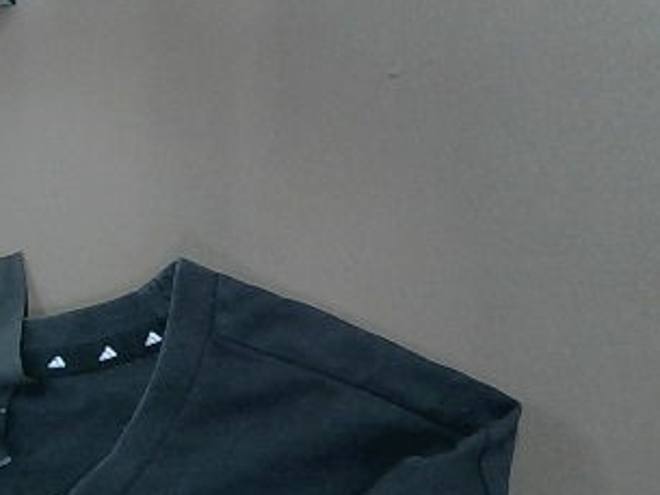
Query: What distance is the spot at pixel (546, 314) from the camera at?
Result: The camera is 32.4 centimeters from the spot at pixel (546, 314).
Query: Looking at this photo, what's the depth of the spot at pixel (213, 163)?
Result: The depth is 37.5 centimeters.
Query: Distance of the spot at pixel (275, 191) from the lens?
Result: 36.4 centimeters or so.
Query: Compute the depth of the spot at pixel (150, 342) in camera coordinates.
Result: Roughly 36.3 centimeters.
